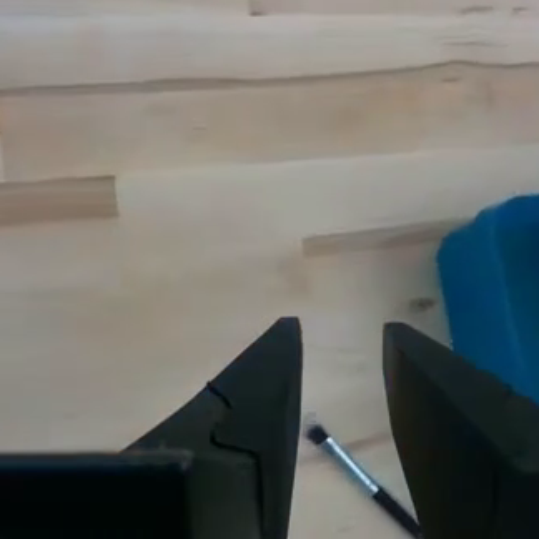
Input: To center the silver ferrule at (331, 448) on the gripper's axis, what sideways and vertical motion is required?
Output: 1.0 cm to the right, 14.5 cm down
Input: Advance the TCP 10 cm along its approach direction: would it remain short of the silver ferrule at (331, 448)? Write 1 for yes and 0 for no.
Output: 1
